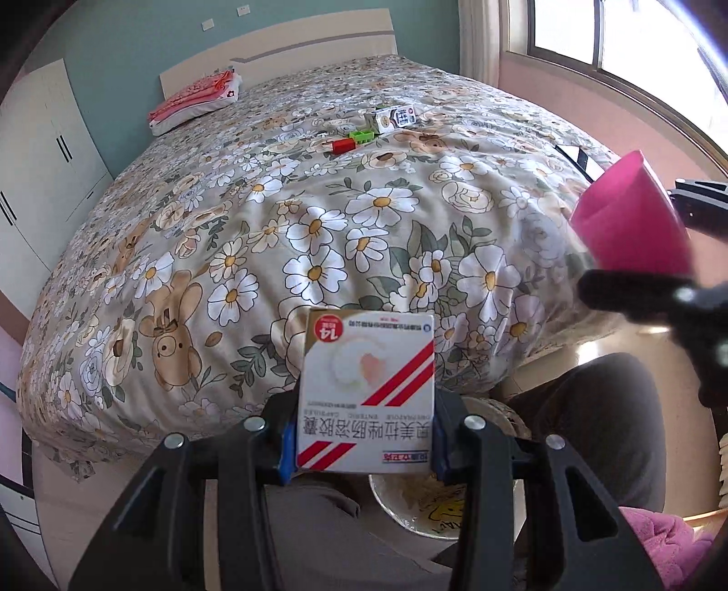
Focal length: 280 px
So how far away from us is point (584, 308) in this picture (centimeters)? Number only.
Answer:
28.4
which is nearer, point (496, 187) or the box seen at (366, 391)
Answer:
box seen at (366, 391)
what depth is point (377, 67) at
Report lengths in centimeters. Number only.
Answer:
123.2
